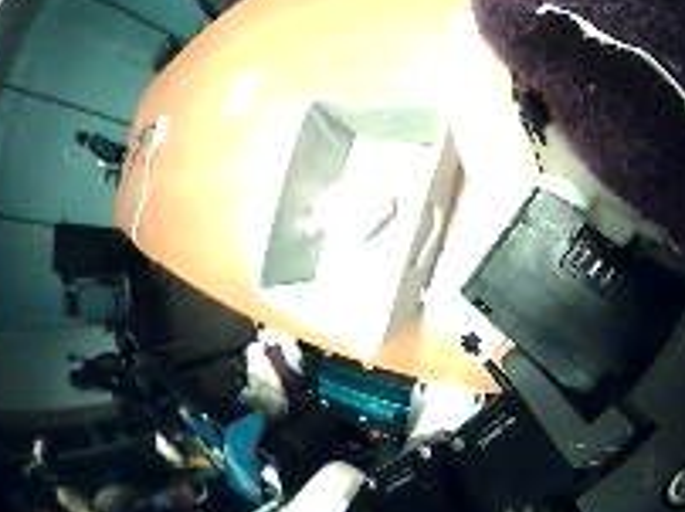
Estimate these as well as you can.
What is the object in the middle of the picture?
It's an open, pale box with a washed-out interior.
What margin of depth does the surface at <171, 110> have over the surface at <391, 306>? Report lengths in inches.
33.2 inches
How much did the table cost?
I can't tell what the table cost from this photo.
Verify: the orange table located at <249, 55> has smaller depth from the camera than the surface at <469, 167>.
No
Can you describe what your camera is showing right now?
I see a brightly lit, orange-toned table with an open, pale box on it, and something thin and dark inside the box. A dark, fuzzy shape fills the upper right corner, and a dark, boxy piece of equipment is below it. The surroundings are dim and cluttered, with a greenish tint on the left.
